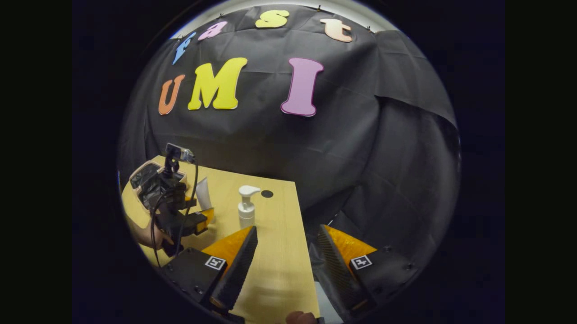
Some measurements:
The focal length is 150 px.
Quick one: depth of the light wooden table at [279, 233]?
471 mm
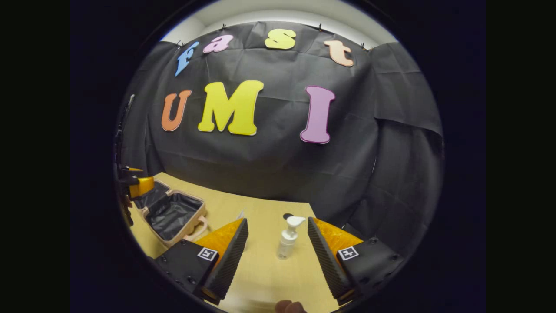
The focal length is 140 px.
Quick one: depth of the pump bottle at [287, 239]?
350 mm
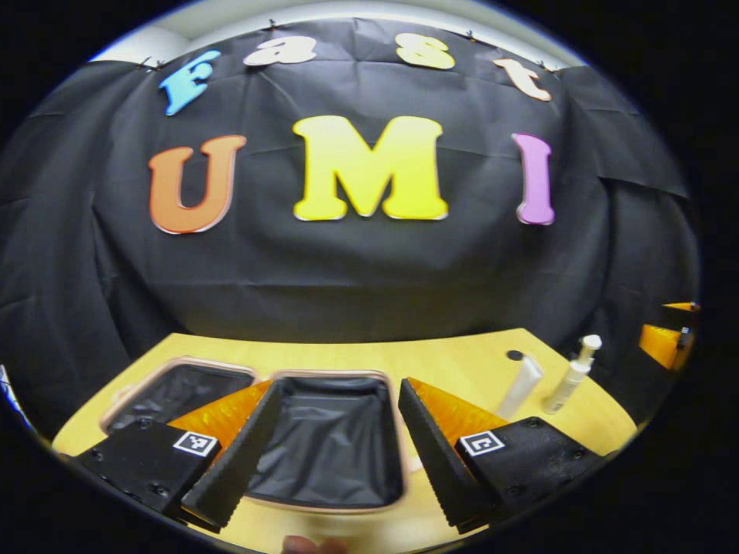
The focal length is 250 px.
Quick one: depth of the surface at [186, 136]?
412 mm
